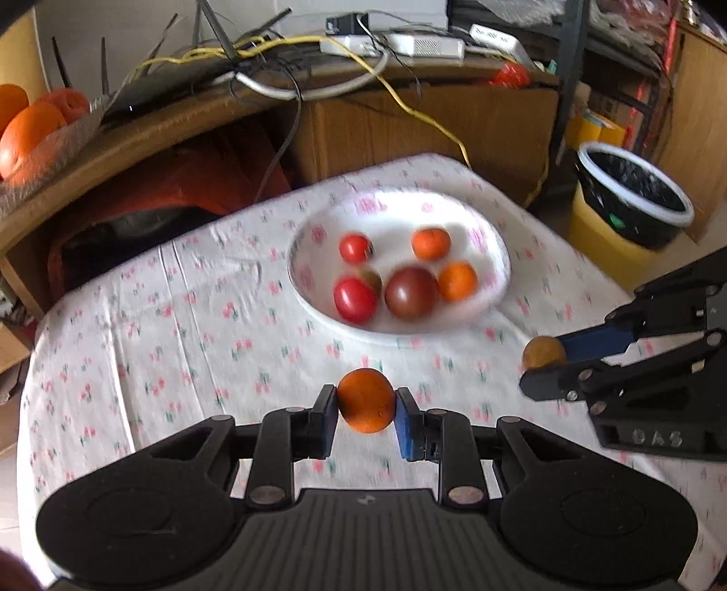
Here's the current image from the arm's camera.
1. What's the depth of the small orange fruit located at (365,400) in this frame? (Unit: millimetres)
Maybe 143 millimetres.
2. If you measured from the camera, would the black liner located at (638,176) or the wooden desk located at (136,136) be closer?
The wooden desk is closest.
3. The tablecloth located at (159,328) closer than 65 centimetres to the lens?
Yes
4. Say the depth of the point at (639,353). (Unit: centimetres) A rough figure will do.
Its depth is about 22 centimetres.
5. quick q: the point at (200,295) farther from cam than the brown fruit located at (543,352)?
Yes
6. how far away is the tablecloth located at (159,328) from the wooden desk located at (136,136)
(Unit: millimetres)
183 millimetres or so.
